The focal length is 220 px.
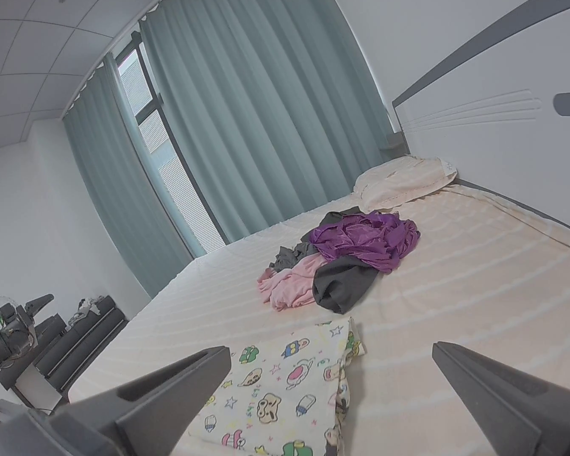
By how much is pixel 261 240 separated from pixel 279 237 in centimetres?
17.8

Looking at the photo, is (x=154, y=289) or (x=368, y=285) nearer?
(x=368, y=285)

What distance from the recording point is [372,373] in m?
0.280

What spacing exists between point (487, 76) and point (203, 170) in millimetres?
2068

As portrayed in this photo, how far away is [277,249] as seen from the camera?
1093mm

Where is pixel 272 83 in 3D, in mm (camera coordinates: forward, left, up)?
(1556, 133, 1122)

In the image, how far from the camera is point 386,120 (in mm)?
1513

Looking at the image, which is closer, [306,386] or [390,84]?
[306,386]

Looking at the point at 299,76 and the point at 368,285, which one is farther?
the point at 299,76

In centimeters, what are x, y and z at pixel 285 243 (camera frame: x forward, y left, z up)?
(110.8, -0.3, -8.0)

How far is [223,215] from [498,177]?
80.49 inches

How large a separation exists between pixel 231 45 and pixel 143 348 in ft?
6.938

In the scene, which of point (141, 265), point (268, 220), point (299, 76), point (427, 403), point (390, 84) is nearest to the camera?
point (427, 403)

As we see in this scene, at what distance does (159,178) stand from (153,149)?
0.320 meters

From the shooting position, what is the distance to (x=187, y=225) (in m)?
2.253

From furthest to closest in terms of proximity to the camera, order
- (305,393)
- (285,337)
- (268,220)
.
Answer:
(268,220) → (285,337) → (305,393)

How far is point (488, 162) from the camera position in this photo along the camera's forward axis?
1.494 ft

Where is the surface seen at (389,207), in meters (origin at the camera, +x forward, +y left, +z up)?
(0.812, -0.415, 0.085)

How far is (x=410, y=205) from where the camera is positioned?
29.93 inches

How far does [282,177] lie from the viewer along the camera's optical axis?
1.812m

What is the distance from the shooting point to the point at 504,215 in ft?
1.316

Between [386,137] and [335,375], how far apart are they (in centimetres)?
178.0

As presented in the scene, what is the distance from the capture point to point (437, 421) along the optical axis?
16.5 cm
